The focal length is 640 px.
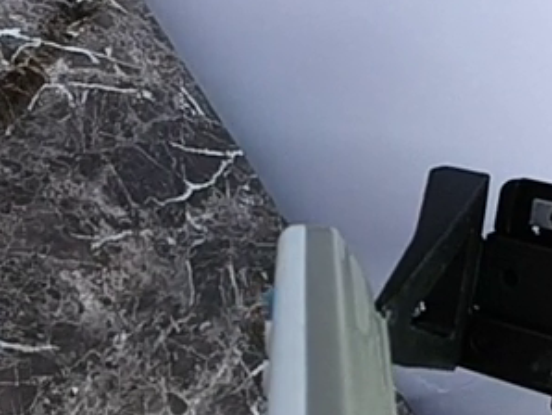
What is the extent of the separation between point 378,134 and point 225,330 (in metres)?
0.31

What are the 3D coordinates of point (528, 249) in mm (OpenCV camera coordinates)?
(83, 13, 197)

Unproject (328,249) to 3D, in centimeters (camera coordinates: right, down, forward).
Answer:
(1.1, 0.9, 13.3)

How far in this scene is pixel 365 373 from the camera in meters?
0.11

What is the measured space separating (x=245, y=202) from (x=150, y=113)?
126 millimetres

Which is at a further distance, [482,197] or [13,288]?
[13,288]

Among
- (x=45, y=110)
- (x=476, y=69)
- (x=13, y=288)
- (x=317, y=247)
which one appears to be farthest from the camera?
(x=476, y=69)

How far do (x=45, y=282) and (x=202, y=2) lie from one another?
48.6cm

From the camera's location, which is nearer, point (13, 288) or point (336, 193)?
point (13, 288)

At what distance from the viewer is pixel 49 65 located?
0.49 m

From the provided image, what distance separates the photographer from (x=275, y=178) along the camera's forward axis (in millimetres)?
746

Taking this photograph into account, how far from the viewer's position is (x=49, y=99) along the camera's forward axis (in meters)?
0.47

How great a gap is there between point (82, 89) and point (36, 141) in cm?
9.5

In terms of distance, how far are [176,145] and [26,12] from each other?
183mm

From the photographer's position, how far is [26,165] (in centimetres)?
41.2

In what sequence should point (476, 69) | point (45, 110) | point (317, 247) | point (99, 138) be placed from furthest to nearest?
point (476, 69)
point (99, 138)
point (45, 110)
point (317, 247)

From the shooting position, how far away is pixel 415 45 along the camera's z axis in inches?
25.82

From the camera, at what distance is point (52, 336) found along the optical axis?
352 millimetres

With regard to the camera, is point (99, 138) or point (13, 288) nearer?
point (13, 288)

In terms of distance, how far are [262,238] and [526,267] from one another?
0.42 meters

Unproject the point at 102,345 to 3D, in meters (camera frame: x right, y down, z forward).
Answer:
(-0.108, 0.084, 0.378)

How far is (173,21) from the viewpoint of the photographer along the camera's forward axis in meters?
0.77

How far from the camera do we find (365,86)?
27.02 inches
